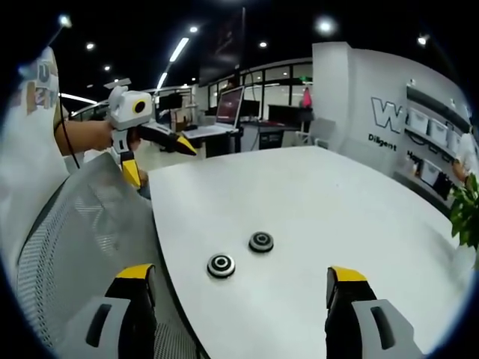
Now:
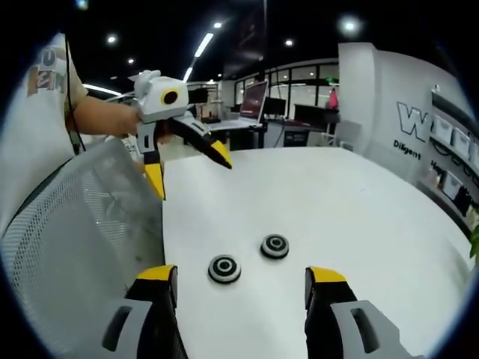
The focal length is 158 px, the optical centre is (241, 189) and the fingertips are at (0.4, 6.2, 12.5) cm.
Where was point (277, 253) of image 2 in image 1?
[263, 247]
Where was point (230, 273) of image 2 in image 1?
[226, 268]
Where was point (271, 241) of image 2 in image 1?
[257, 238]
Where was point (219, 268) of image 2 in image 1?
[217, 264]
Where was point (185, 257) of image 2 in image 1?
[183, 257]
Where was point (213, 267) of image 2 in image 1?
[211, 264]
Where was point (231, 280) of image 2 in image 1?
[228, 274]
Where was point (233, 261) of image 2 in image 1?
[227, 258]
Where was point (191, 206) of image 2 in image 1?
[179, 211]
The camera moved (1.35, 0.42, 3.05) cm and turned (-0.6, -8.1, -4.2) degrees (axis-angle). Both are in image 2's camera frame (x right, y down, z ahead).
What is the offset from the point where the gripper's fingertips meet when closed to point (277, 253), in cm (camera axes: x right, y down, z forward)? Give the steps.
In image 1: (263, 247)
Lens distortion: small
Corrected for the turn = (263, 247) rotated by (0.6, 8.1, 4.2) degrees = (282, 249)
Parallax in x = 282 - 277 = 5 px, too small to triangulate
Depth ≈ 21.3 cm
Right of the camera ≈ 5.2 cm
Down from the camera ≈ 9.3 cm
From the fingertips = (right, down, depth) - fingertips = (5.2, 9.3, 21.3) - (0.4, 6.2, 12.5) = (4.8, 3.1, 8.8) cm
Between the fingers? no
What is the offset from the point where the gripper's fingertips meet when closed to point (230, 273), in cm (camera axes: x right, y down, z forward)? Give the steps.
In image 1: (226, 268)
Lens distortion: too large to triangulate
Depth ≈ 18.2 cm
Right of the camera ≈ -1.4 cm
Down from the camera ≈ 10.8 cm
From the fingertips = (right, down, depth) - fingertips = (-1.4, 10.8, 18.2) - (0.4, 6.2, 12.5) = (-1.8, 4.6, 5.7) cm
Between the fingers? no
